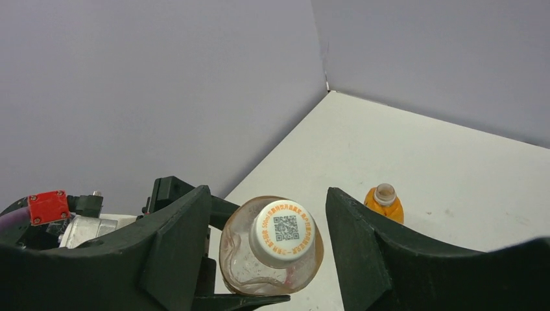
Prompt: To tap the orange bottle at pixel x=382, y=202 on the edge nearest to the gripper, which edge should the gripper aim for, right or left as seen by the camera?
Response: Left

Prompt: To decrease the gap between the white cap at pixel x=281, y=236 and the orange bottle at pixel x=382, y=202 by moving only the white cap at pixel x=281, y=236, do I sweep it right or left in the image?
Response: Right

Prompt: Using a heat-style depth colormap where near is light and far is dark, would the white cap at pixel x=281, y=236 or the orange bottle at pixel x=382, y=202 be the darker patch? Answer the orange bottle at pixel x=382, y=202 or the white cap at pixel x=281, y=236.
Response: The orange bottle

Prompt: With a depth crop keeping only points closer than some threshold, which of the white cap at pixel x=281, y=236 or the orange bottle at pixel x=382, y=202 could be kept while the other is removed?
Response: The white cap

